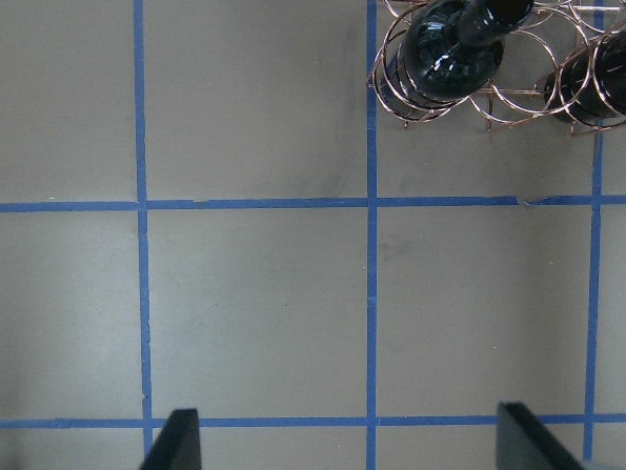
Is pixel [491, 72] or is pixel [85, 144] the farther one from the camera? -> pixel [85, 144]
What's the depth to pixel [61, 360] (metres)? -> approx. 0.529m
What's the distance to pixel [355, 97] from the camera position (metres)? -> approx. 0.507m
